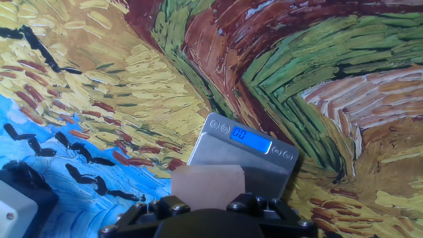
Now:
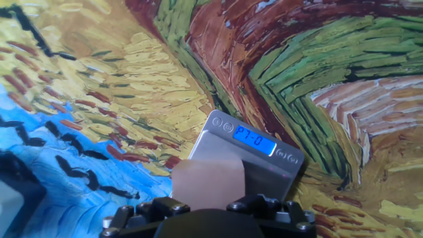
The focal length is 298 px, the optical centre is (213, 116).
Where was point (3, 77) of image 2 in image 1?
[15, 94]
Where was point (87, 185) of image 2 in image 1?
[96, 190]
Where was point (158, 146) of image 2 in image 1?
[160, 150]
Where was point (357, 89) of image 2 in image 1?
[346, 85]
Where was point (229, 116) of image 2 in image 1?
[225, 118]
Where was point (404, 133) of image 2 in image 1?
[394, 125]
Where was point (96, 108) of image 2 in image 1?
[101, 118]
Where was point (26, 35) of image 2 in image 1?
[35, 53]
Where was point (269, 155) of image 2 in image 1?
[265, 152]
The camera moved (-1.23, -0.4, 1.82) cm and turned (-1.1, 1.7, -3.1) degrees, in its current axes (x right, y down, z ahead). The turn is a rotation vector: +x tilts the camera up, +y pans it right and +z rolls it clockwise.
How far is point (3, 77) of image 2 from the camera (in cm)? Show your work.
Match in image 1: (15, 94)
Lens distortion: small
Corrected for the turn = (15, 94) rotated by (1.1, -1.7, 3.1) degrees = (3, 77)
Disparity in x = 3 - 3 = 0 px, too small to triangulate
Depth by eye ≈ 32.6 cm
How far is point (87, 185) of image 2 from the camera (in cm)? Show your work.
Match in image 1: (96, 190)
Lens distortion: small
Corrected for the turn = (96, 190) rotated by (1.1, -1.7, 3.1) degrees = (82, 178)
Disparity in y = 178 - 185 = -7 px, too small to triangulate
Depth by eye ≈ 32.0 cm
